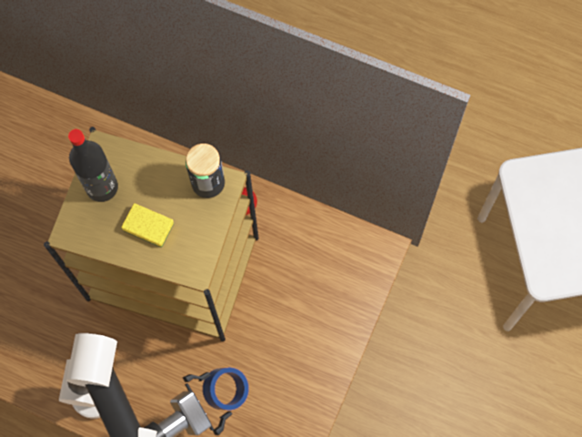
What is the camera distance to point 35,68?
11.788 ft

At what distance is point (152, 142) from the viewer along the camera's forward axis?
120.24 inches

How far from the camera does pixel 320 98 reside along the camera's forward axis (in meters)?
2.843

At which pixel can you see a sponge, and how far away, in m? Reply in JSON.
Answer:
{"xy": [147, 225], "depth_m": 2.422}

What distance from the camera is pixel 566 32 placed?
12.643ft

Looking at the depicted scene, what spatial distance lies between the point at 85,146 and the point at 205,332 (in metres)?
0.803

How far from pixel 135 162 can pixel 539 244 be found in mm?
1270

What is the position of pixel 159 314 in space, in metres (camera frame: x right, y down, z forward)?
(-0.353, 0.258, 2.875)

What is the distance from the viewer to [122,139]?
251.8 centimetres

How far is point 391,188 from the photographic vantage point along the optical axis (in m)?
3.219

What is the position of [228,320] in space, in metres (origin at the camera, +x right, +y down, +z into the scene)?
(-0.167, 0.272, 2.875)

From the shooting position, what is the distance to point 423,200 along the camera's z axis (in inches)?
125.85

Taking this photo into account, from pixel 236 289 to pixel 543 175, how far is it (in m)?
0.998

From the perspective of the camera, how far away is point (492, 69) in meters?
3.809

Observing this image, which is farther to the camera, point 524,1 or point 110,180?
point 524,1

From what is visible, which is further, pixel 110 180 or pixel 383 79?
pixel 383 79

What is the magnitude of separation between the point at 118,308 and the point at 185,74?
0.702 m

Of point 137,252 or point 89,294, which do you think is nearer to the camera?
point 137,252
